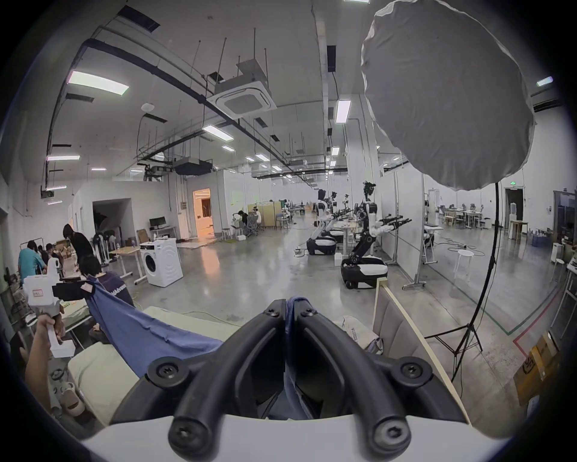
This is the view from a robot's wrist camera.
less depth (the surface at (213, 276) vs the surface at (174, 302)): the surface at (174, 302)
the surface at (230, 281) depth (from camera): 3.0 m
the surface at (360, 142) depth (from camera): 5.1 m
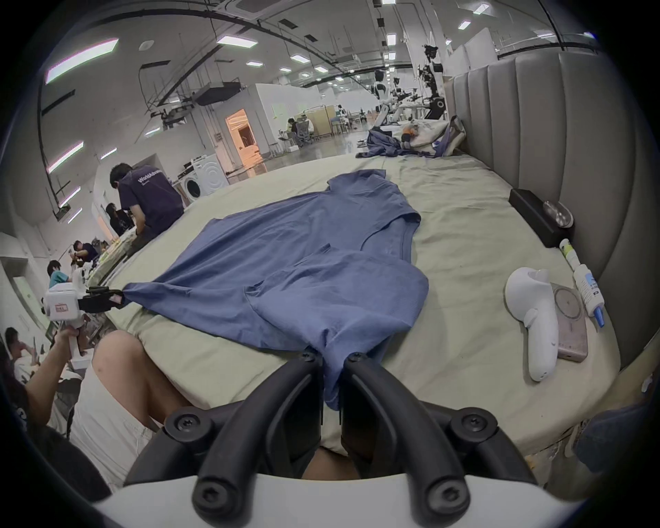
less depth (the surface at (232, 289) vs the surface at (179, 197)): the surface at (232, 289)
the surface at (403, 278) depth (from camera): 0.2 m
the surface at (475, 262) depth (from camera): 0.2 m
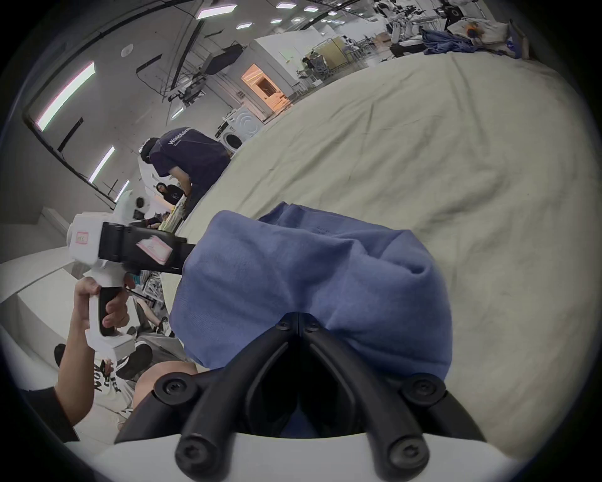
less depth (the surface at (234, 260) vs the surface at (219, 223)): the surface at (234, 260)
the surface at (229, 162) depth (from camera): 1.1 m
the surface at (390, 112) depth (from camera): 0.2 m
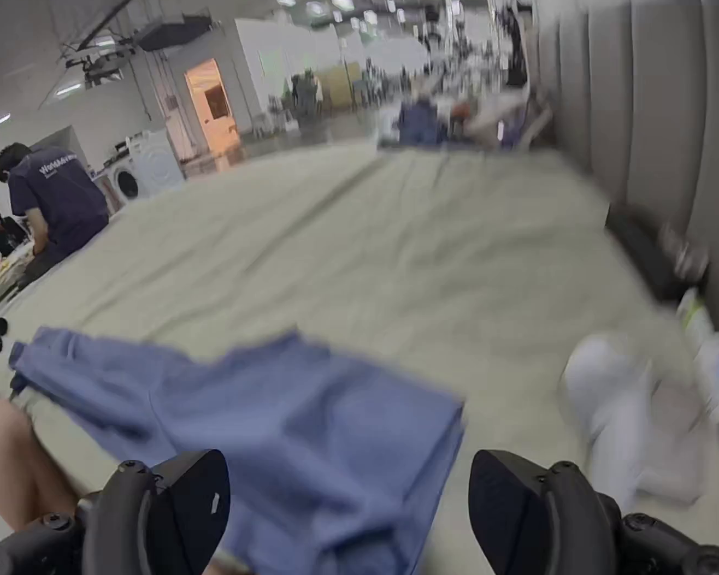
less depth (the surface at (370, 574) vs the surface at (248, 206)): the surface at (370, 574)
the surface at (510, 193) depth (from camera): 0.5 m
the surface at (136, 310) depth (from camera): 0.4 m
